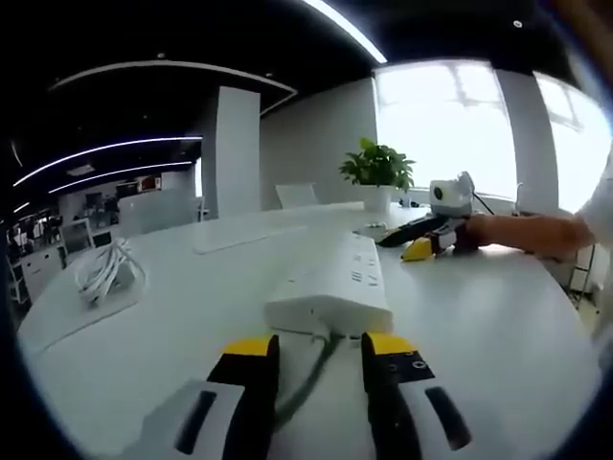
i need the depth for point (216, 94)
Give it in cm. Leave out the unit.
201.2
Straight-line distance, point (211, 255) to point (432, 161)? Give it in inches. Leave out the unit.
92.3
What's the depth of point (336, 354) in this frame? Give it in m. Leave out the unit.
0.116
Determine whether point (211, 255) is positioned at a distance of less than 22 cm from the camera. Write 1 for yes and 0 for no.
0
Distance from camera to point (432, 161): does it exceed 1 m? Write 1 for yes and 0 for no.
1
